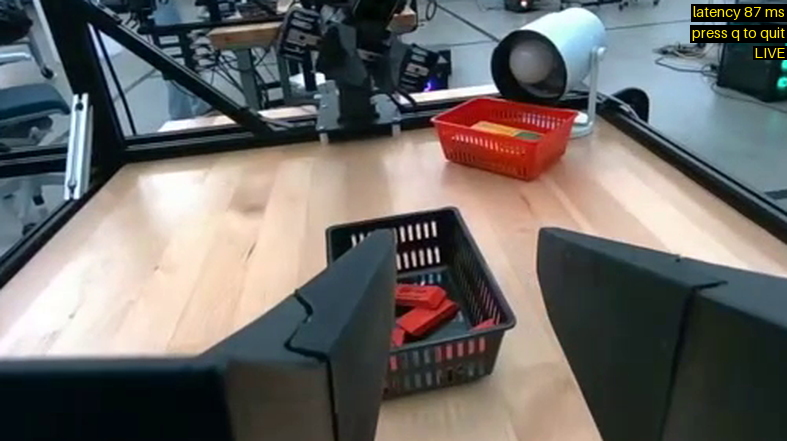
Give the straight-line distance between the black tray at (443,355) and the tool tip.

about 22.2 centimeters

